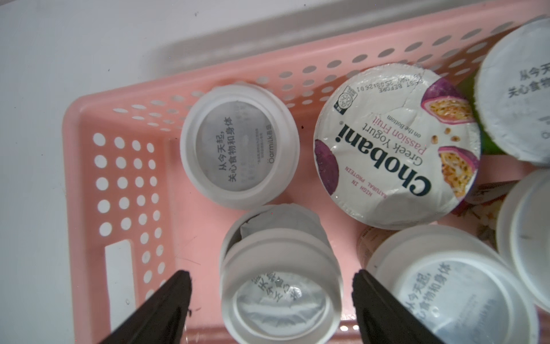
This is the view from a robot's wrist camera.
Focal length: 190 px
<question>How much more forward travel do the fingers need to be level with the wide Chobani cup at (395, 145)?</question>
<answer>Approx. 4.9 centimetres</answer>
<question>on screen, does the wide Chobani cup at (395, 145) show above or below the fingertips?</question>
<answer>Above</answer>
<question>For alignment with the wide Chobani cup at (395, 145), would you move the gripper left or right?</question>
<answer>Right</answer>
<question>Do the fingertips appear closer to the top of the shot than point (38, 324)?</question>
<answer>Yes</answer>
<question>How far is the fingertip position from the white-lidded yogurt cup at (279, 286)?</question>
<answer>Approx. 1.0 centimetres</answer>
